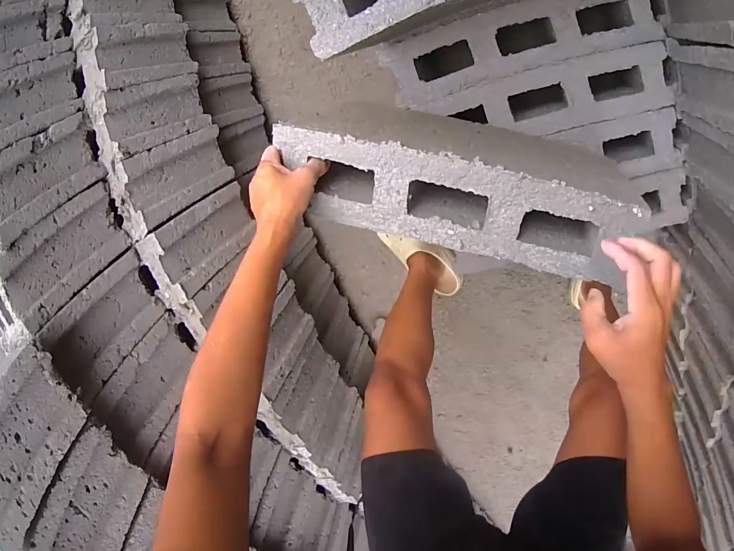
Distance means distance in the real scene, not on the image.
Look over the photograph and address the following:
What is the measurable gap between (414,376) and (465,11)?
0.53m

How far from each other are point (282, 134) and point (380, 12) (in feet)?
0.54

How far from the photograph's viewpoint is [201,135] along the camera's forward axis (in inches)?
21.82

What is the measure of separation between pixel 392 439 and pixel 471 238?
0.29m

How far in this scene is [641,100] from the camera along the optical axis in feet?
1.35

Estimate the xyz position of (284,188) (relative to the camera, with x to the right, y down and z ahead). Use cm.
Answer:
(-8.4, -8.2, 37.7)

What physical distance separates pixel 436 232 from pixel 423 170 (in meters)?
0.07

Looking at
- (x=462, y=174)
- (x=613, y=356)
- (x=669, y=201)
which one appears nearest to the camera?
(x=613, y=356)

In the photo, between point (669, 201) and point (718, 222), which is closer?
point (718, 222)

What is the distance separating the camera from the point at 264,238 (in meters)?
0.36

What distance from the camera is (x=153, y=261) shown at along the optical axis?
1.539ft

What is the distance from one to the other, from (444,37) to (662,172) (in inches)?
15.05

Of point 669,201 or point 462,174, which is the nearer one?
point 462,174

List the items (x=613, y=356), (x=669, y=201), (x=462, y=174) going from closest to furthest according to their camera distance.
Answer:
(x=613, y=356)
(x=462, y=174)
(x=669, y=201)

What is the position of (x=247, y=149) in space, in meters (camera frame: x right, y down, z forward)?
(-0.240, -0.231, 0.711)

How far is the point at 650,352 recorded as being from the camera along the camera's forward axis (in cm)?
23.9

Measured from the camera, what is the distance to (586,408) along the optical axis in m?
0.46

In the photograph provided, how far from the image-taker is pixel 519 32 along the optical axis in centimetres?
56.5

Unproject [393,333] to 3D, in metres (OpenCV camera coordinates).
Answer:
(0.042, 0.095, 0.646)

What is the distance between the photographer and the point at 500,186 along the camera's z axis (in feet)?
1.13

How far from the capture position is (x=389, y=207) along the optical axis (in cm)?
40.0

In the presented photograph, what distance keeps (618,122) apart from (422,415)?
1.639 feet
